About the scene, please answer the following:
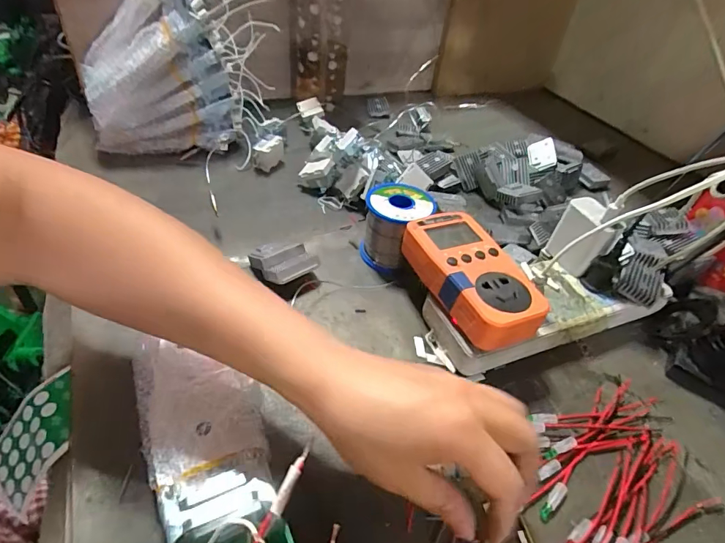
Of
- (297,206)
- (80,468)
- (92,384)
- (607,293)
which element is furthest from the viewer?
(297,206)

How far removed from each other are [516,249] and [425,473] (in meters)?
0.295

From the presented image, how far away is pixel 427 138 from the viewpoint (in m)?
0.607

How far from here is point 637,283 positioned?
392 millimetres

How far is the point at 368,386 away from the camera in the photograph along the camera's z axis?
0.725 feet

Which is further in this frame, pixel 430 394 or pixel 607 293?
pixel 607 293

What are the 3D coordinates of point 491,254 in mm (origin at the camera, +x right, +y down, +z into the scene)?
(105, -14, 359)

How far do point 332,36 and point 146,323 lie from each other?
50.0cm

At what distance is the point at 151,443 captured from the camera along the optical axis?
10.29 inches

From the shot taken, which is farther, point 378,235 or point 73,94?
point 73,94

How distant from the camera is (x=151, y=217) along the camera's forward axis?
0.252 meters

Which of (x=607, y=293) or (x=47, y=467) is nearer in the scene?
(x=47, y=467)

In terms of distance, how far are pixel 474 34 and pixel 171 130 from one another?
19.87 inches

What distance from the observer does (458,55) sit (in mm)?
742

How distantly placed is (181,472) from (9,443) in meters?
0.152

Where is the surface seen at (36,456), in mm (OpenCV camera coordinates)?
(-214, 121, 288)

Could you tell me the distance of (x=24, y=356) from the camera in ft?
2.780

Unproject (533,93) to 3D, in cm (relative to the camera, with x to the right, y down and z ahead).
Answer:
(32.9, -34.3, 84.5)

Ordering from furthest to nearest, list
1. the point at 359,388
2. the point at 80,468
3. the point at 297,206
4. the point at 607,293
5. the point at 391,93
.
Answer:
the point at 391,93 > the point at 297,206 > the point at 607,293 > the point at 80,468 > the point at 359,388

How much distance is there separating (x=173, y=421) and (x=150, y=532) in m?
0.060

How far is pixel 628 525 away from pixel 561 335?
5.35 inches

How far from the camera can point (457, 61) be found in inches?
29.63

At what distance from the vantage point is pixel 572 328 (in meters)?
0.362
